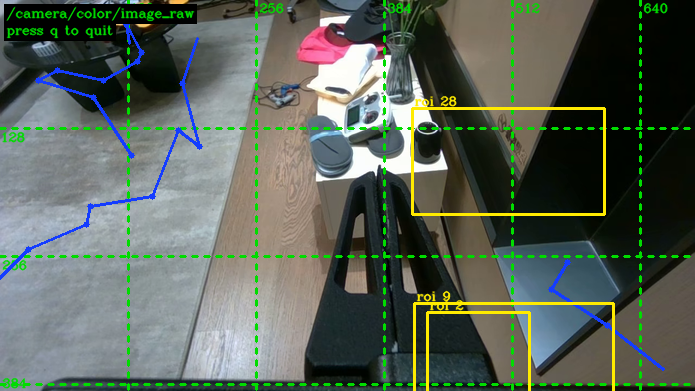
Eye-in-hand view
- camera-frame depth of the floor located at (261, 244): 135 cm.
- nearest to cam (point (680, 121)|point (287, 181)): Point (680, 121).
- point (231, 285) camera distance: 124 cm.
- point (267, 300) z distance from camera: 120 cm.
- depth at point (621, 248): 76 cm.
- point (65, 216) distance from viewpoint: 154 cm.
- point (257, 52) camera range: 241 cm.
